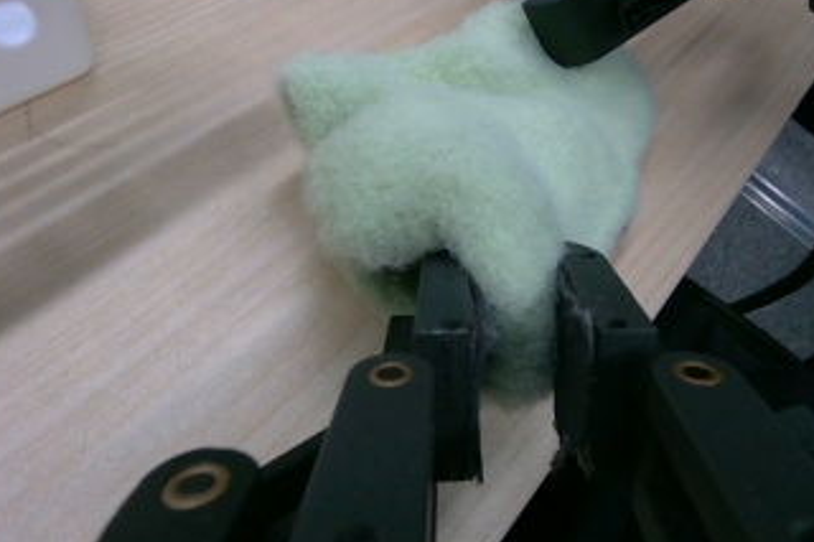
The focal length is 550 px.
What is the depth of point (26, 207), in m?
0.11
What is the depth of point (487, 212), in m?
0.09
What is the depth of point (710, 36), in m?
0.21
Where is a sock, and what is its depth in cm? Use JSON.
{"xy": [474, 159], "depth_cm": 8.8}
